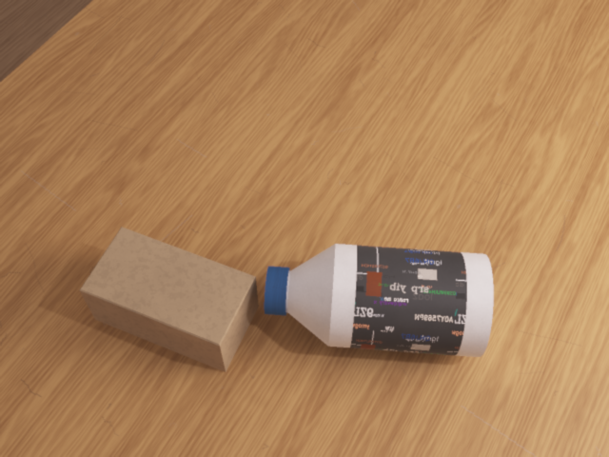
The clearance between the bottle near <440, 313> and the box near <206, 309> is 7 mm.
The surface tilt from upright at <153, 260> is 90°.
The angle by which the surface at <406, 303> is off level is 31°.
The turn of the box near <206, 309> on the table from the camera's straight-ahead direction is 68°.
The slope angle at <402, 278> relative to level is 5°.
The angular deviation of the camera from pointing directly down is 33°.
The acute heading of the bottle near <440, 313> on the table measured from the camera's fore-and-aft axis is 86°.
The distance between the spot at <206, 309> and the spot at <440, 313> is 137 mm.
